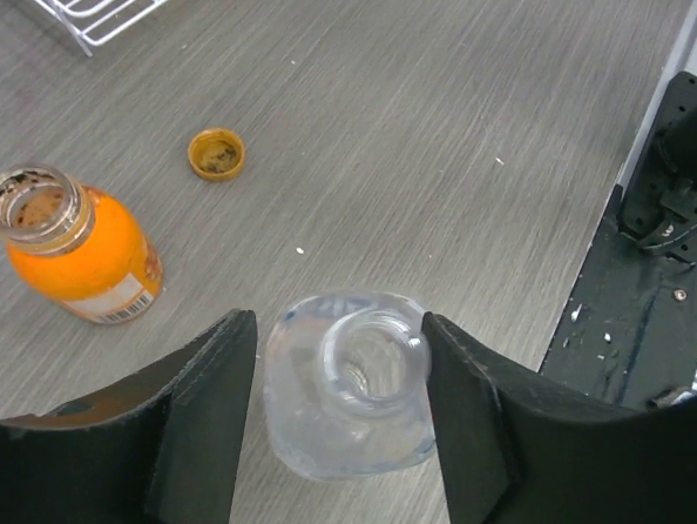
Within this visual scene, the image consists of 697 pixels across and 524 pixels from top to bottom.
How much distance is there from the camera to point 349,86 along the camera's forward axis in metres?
0.392

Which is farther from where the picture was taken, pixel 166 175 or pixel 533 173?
pixel 533 173

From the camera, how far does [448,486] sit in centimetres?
11.2

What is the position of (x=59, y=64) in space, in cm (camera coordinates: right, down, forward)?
(-22.8, -15.6, 36.1)

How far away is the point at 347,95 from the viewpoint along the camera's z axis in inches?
15.29

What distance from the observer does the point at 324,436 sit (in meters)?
0.135

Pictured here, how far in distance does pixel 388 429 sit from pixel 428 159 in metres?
0.285

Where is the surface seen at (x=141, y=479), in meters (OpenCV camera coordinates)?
(-0.030, 0.031, 0.065)

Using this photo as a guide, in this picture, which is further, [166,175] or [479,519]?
[166,175]

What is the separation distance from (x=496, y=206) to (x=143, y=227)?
268 millimetres

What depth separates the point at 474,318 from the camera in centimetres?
33.2

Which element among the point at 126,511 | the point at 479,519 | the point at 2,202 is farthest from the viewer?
the point at 2,202

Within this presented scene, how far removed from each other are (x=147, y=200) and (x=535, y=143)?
31.9cm

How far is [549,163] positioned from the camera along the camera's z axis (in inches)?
15.45

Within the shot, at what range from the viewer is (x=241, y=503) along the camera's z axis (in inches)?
10.66

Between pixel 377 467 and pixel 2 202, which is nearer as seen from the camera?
pixel 377 467

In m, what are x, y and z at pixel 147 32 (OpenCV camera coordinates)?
(-0.168, -0.192, 0.383)

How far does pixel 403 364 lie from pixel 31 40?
0.412 m

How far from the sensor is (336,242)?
33.9cm

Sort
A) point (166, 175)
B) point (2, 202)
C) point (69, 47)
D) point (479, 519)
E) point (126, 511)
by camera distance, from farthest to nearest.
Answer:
point (69, 47)
point (166, 175)
point (2, 202)
point (479, 519)
point (126, 511)

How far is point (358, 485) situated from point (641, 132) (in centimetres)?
39.3

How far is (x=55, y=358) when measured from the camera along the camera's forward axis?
0.935ft

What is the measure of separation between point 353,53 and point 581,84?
21.7cm
